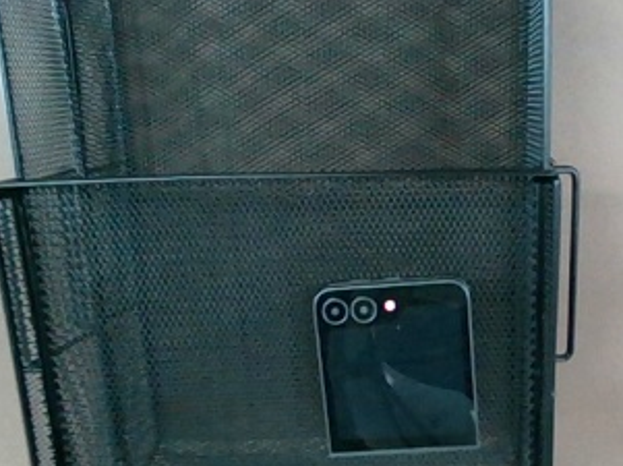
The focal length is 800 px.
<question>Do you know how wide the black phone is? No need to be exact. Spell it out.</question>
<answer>seven centimetres</answer>
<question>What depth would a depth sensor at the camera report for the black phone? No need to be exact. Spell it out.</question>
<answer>thirty-seven centimetres</answer>
